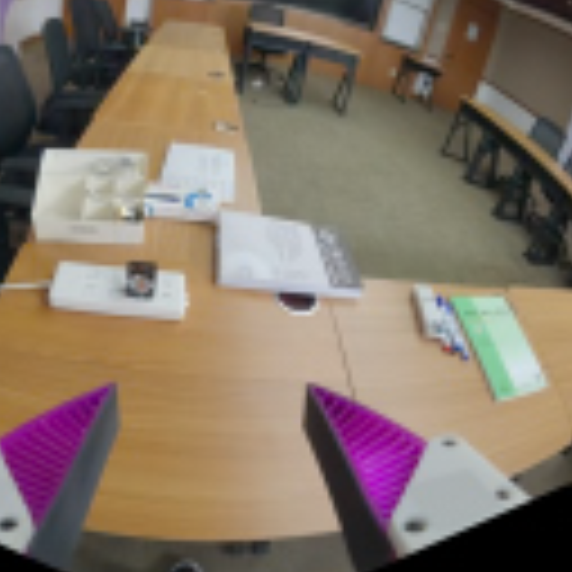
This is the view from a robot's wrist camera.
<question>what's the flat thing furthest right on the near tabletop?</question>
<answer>It's a green book or booklet.</answer>
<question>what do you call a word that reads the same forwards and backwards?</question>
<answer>It's called a palindrome.</answer>
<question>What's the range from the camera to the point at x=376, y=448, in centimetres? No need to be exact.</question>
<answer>11 cm</answer>
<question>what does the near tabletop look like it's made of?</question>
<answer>Wood or wood laminate</answer>
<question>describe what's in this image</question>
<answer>A gripper with two purple-lined fingers is over a wooden table holding an open white box, a power strip, some papers and other small items, in a room with more tables and dark chairs.</answer>
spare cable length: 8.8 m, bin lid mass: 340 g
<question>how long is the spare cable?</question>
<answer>The spare cable is 8.8 m long.</answer>
